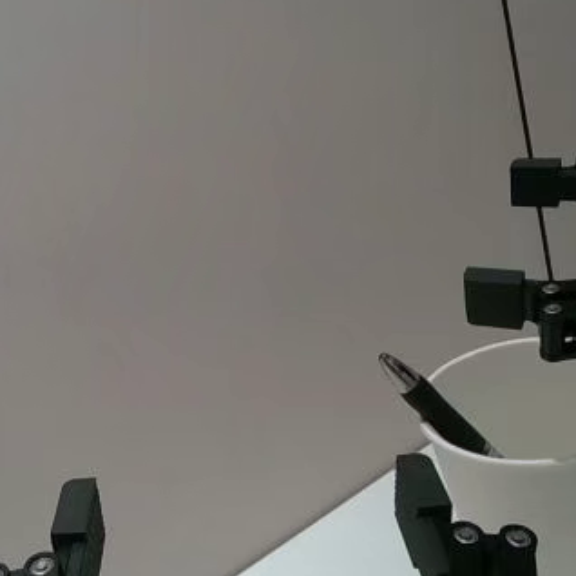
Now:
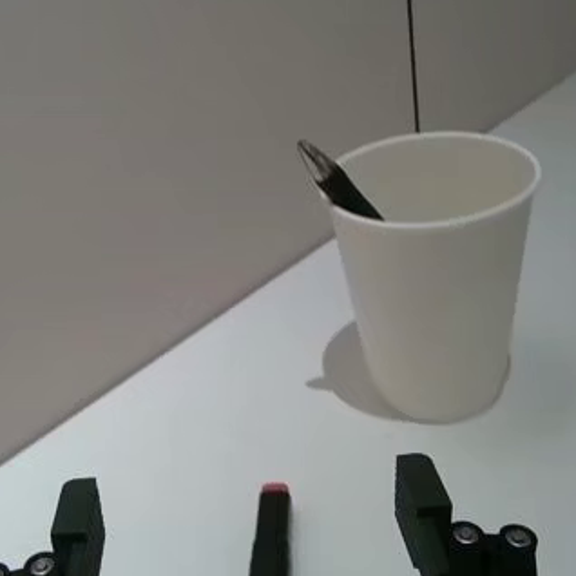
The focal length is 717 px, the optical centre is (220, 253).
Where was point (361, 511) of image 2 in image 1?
out of view
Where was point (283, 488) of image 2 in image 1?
out of view
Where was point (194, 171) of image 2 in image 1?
[304, 365]
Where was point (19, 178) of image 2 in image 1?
[124, 384]
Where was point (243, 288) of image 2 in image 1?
[363, 482]
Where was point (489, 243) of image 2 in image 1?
out of view
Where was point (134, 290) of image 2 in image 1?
[243, 489]
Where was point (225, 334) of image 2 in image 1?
[341, 536]
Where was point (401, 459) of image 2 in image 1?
on the gripper
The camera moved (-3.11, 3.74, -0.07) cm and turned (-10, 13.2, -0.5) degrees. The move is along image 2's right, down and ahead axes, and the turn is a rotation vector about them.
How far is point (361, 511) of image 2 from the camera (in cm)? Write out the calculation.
Same point in image 1: out of view, so can't triangulate
Depth by eye ~ 29.4 cm
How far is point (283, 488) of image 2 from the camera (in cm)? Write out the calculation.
Same point in image 1: out of view, so can't triangulate
Depth by eye ~ 29.7 cm
